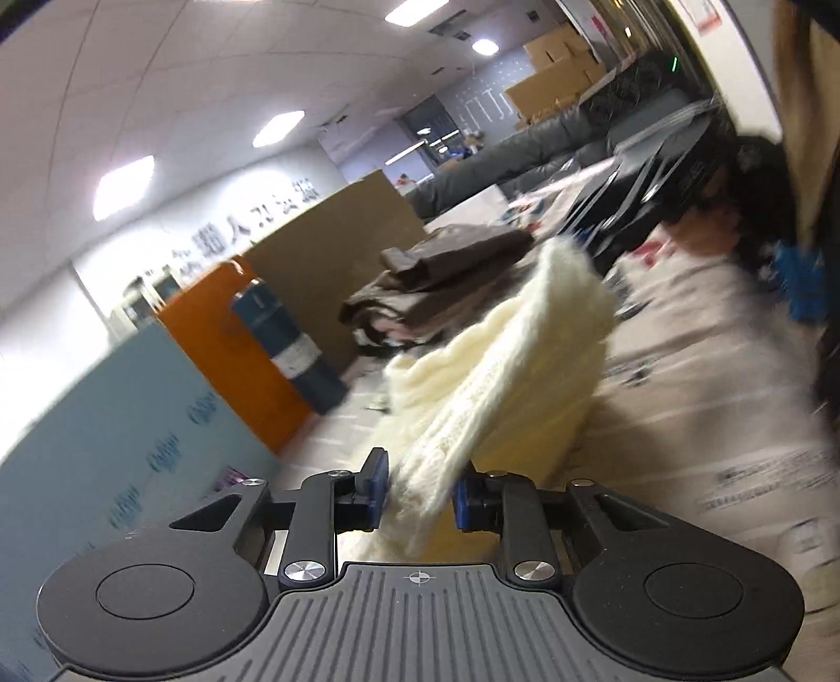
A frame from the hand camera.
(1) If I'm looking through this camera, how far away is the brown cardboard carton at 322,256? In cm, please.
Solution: 67.5cm
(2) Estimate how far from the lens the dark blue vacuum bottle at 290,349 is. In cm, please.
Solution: 52.2cm
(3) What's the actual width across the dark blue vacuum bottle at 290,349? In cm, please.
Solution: 6.0cm
